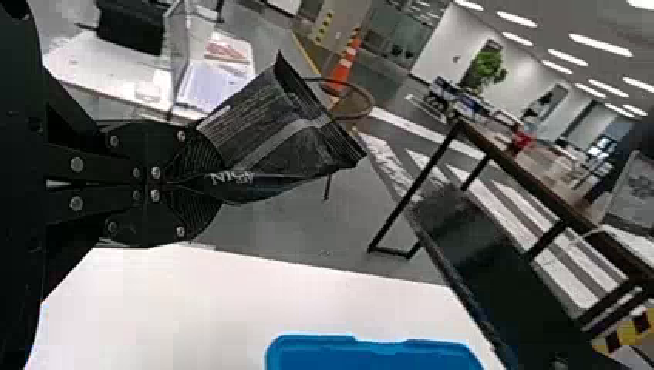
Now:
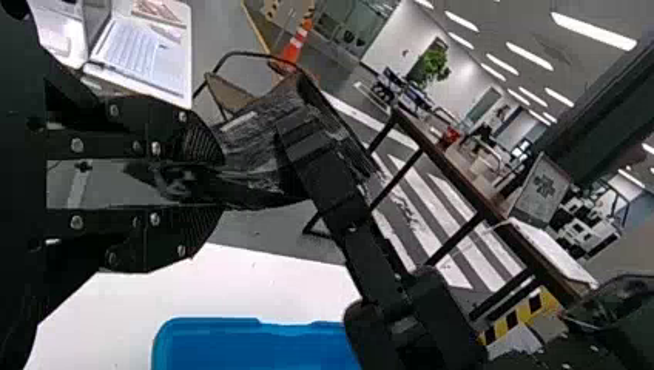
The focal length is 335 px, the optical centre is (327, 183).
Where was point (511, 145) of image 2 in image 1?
[586, 144]
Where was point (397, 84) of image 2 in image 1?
[450, 91]
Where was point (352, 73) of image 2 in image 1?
[402, 85]
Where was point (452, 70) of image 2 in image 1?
[509, 70]
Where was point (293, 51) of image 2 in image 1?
[343, 71]
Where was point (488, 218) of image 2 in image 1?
[575, 226]
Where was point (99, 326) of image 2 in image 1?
[214, 342]
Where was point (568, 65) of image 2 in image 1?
[649, 49]
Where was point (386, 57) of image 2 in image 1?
[436, 66]
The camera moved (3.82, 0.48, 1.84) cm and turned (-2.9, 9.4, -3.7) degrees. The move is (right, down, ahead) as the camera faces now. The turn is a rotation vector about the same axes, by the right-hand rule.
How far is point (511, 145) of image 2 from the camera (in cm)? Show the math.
Match in image 1: (586, 144)
Lens distortion: small
Without the rotation = (586, 144) rotated by (2.9, -9.4, 3.7) degrees = (511, 145)
Disparity in x = 511 - 511 = 0 px, too small to triangulate
Depth ≈ 657.5 cm
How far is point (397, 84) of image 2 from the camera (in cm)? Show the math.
Match in image 1: (450, 91)
Lens distortion: small
Without the rotation = (450, 91) rotated by (2.9, -9.4, 3.7) degrees = (398, 83)
Disparity in x = 398 - 397 = 1 px, too small to triangulate
Depth ≈ 693.1 cm
